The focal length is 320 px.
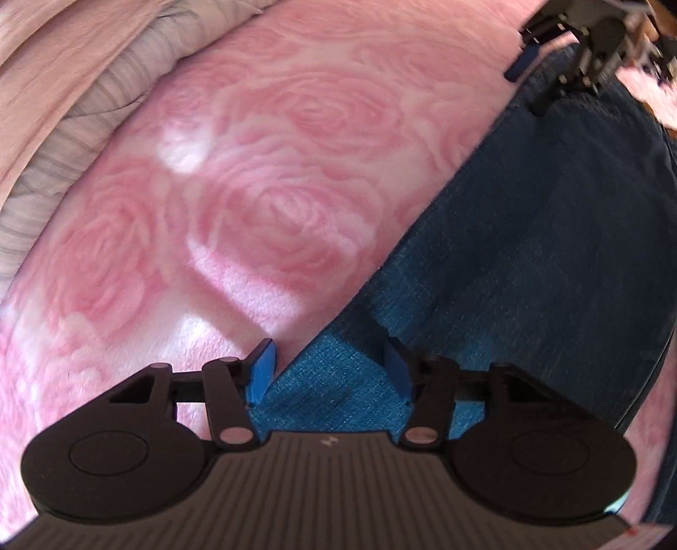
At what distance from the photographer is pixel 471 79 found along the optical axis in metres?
0.239

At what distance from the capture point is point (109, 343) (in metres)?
0.159

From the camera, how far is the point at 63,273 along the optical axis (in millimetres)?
175

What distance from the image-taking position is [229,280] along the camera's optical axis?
0.570 feet

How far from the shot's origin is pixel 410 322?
5.99 inches

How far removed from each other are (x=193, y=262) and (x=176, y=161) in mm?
87

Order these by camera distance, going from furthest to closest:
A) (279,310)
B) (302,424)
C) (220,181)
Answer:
(220,181), (279,310), (302,424)

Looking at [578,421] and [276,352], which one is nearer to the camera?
[578,421]

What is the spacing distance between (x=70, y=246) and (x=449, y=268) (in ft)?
0.873

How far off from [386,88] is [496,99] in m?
0.105

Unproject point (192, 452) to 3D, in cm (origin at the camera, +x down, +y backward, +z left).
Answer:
(3.7, -5.2, 2.8)

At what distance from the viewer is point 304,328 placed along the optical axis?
16.3 cm

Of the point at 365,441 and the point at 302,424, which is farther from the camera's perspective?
the point at 302,424

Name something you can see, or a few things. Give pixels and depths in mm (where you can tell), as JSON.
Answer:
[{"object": "pink rose-patterned blanket", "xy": [262, 178], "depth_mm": 199}, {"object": "duvet", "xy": [64, 106]}]

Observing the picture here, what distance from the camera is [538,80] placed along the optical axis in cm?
21.0

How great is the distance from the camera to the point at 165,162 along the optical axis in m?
0.207

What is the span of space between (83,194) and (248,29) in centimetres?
25.0

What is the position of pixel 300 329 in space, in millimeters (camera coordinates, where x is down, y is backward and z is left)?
(32, -163, 15)
